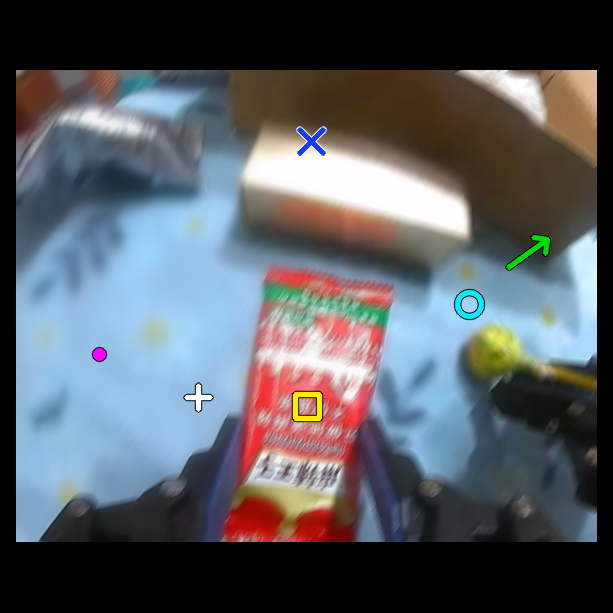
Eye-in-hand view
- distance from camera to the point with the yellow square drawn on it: 12 cm
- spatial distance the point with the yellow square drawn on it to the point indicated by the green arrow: 18 cm
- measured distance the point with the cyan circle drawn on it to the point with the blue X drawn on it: 11 cm
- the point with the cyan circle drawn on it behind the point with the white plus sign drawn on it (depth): 3 cm
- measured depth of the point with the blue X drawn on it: 13 cm
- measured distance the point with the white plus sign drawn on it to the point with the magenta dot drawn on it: 5 cm
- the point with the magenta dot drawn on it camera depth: 12 cm
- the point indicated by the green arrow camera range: 16 cm
